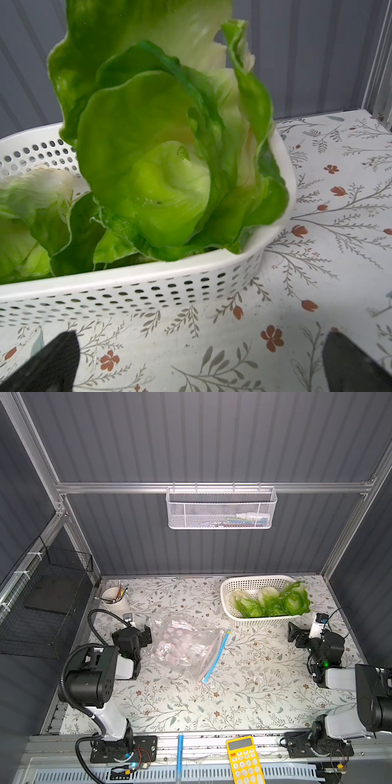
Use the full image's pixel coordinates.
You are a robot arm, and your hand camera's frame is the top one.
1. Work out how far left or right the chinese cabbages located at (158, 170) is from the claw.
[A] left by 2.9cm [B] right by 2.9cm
A
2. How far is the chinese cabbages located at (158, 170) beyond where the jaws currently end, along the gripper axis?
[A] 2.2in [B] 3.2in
B
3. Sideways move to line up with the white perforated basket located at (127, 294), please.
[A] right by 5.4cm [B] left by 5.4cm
B
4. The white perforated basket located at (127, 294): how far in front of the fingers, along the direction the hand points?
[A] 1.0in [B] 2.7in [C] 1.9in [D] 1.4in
B
